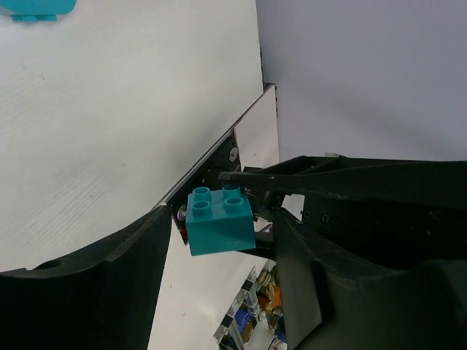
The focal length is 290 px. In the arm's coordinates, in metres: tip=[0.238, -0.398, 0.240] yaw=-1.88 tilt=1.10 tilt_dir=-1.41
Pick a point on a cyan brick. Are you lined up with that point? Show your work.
Cyan brick: at (219, 222)
Where the gripper would land, going straight down: (12, 144)
Error right in the picture ≈ -0.015 m, after correcting for the viewing angle (in raw pixels, the point is right of the landing spot)
Error up in the picture ≈ 0.006 m, after correcting for the viewing angle (in raw pixels, the point is below the landing spot)
Picture right, in the arm's axes = (cos(yaw), sin(yaw)) = (cos(-1.88), sin(-1.88)) = (-0.304, -0.953)
Picture up, in the arm's axes = (-sin(yaw), cos(yaw)) = (0.953, -0.304)
Move = error right × picture right + error up × picture up = -0.015 × (-0.304, -0.953) + 0.006 × (0.953, -0.304) = (0.010, 0.012) m
Goal = tip + move = (0.238, -0.398) + (0.010, 0.012) = (0.248, -0.386) m
Length of the move = √(0.010² + 0.012²) = 0.016 m
Lined up (within 0.02 m)? 0.016 < 0.02, so yes
